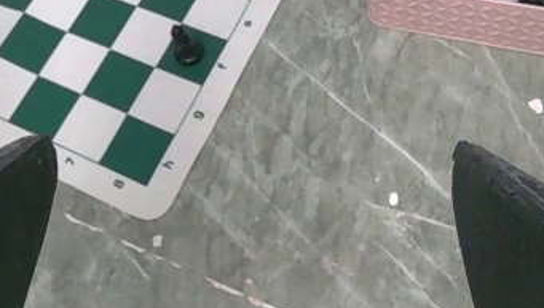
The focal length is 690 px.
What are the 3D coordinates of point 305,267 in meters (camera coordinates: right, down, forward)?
(0.019, 0.064, 0.406)

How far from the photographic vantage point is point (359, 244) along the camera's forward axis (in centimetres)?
40.7

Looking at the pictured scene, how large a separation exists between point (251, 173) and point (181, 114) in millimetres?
62

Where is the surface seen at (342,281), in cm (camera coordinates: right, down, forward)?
(4.0, 7.1, 40.1)

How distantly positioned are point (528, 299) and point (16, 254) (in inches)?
3.57

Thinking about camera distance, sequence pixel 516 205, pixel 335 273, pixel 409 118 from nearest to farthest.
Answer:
1. pixel 516 205
2. pixel 335 273
3. pixel 409 118

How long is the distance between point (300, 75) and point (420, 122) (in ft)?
0.271

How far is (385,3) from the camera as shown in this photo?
42.7 cm

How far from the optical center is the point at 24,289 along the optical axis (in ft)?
0.455

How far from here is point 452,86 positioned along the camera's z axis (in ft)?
1.419

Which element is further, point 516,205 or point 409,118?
point 409,118

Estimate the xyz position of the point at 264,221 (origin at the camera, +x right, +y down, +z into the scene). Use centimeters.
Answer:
(-0.5, 3.9, 41.8)

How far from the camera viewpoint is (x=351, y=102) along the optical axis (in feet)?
1.436

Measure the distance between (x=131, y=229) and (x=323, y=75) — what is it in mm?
154

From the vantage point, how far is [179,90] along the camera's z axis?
1.493ft

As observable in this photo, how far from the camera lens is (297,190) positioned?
0.422m

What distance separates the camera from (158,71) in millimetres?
462

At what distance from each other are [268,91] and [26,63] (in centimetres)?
17.3

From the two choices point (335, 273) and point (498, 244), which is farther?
point (335, 273)

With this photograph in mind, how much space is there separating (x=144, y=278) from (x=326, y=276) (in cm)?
10.7

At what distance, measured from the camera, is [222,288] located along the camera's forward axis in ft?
1.338

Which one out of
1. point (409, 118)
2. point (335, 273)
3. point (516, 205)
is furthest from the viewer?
point (409, 118)

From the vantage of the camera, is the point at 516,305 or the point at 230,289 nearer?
the point at 516,305
